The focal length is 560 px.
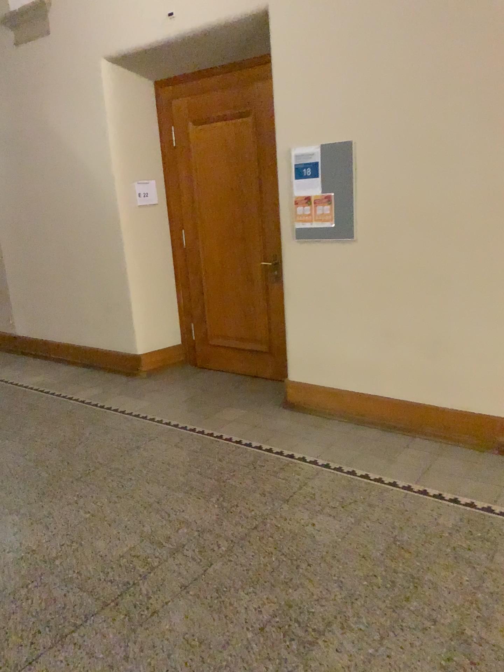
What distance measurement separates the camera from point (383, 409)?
3.64 metres

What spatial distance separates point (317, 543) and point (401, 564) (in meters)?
0.38

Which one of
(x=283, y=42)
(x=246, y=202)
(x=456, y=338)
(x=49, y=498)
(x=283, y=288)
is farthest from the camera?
(x=246, y=202)

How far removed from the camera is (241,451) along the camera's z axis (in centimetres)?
348

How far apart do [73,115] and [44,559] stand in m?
3.68

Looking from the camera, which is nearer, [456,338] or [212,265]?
[456,338]

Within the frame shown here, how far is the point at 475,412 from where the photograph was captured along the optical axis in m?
3.31

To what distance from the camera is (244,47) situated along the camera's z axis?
4098 millimetres

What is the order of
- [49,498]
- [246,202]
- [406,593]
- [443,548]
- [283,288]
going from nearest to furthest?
[406,593] → [443,548] → [49,498] → [283,288] → [246,202]

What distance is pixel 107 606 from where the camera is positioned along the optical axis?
2.22 m

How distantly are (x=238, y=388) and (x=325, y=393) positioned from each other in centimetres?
95

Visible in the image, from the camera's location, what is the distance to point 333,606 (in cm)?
215

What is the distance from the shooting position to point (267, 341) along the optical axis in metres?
4.71

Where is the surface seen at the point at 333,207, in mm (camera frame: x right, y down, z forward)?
(522, -767, 3525)

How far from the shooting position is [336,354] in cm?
380

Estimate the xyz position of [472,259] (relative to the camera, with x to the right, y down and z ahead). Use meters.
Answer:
(1.24, -0.38, 3.11)

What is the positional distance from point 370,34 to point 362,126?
49 cm

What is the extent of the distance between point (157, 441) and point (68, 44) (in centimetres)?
335

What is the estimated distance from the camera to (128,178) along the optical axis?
4805 millimetres

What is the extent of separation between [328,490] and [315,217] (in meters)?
1.72

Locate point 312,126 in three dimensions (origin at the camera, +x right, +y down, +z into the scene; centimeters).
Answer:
(39, -127, 350)

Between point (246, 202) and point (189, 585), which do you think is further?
point (246, 202)

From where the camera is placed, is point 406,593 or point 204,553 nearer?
point 406,593
